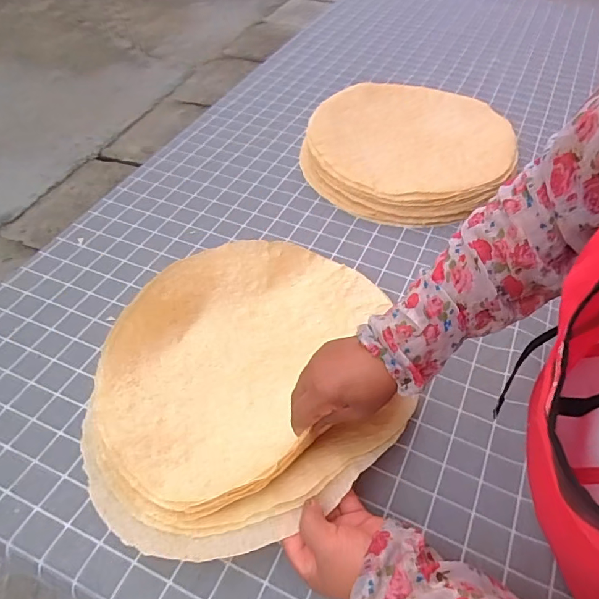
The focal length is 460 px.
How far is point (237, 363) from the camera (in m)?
0.49
